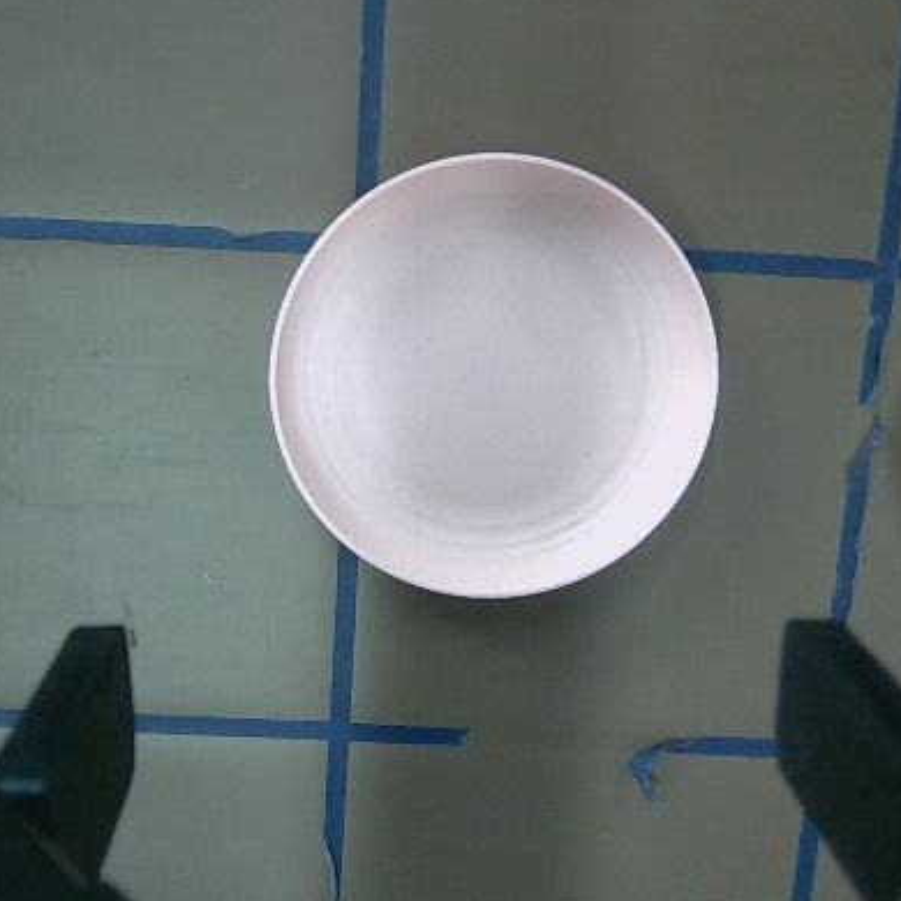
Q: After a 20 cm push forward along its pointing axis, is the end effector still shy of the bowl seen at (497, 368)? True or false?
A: true
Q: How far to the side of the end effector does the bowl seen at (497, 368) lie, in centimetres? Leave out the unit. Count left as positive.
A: -3.7
